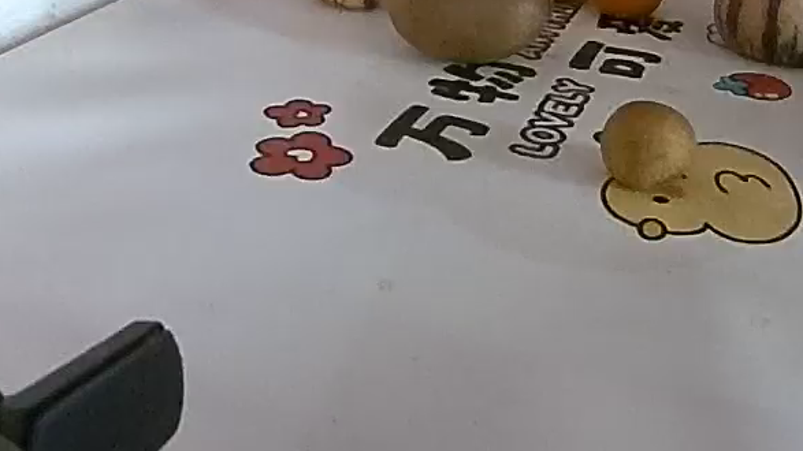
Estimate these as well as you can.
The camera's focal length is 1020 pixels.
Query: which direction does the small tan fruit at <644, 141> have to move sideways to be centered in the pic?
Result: left
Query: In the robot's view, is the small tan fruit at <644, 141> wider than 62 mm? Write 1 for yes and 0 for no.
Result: 0
